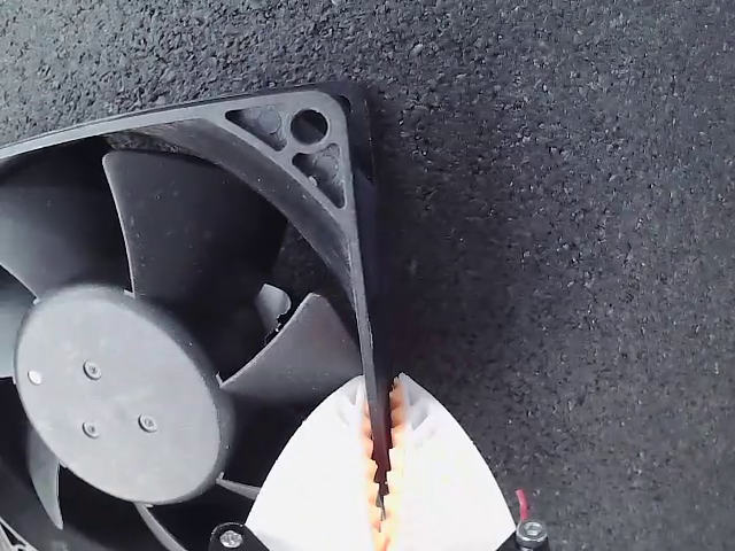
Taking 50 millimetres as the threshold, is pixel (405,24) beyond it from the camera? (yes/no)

yes

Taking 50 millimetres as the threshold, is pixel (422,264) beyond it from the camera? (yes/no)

yes

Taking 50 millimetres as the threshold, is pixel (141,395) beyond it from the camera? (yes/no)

yes

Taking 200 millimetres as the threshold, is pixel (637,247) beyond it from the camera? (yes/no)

no

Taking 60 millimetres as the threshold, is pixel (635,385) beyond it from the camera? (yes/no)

yes

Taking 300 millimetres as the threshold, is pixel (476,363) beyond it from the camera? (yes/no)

no

